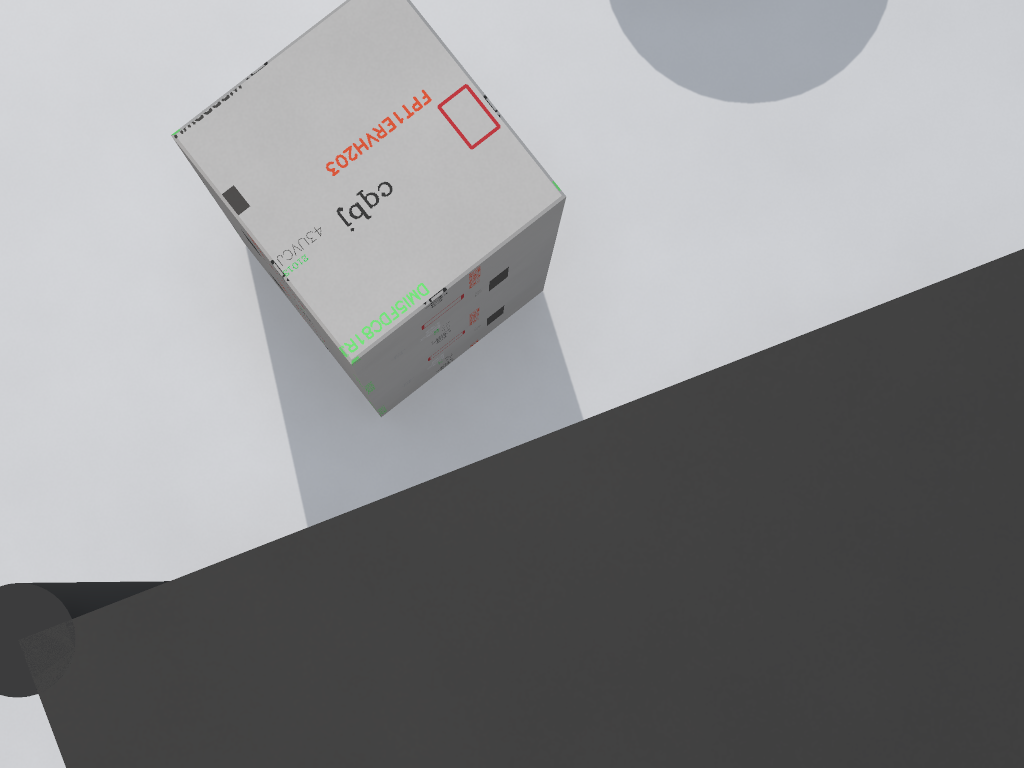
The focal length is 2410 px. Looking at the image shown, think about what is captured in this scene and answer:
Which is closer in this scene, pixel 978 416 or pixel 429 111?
pixel 978 416

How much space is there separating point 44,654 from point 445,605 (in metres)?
0.058

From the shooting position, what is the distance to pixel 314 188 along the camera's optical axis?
574mm

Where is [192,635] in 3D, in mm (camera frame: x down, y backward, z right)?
(36, -344, -46)

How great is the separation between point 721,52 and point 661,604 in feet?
1.480

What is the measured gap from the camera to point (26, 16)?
0.770 metres

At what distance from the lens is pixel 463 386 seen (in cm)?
76.3

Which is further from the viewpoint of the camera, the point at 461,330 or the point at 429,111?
the point at 461,330

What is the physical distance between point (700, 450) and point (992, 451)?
0.139ft

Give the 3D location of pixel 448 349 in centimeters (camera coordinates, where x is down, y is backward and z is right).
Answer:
(-1.0, -71.5, -1.9)

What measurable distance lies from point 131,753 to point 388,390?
35.8cm

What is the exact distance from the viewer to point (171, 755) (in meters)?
0.343

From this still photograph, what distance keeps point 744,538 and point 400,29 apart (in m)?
0.262

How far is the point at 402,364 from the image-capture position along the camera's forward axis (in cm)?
65.8

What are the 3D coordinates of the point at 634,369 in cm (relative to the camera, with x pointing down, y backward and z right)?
(-0.5, -76.4, 3.9)

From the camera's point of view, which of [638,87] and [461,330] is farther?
[638,87]

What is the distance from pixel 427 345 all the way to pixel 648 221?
0.133m

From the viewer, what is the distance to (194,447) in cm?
76.0

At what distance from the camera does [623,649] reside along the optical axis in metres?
0.345

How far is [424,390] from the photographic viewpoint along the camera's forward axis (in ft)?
2.501

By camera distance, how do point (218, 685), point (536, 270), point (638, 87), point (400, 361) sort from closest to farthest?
point (218, 685) < point (400, 361) < point (536, 270) < point (638, 87)

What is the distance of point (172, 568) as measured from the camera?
0.757 m

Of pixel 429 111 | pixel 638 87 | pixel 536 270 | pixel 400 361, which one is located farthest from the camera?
pixel 638 87
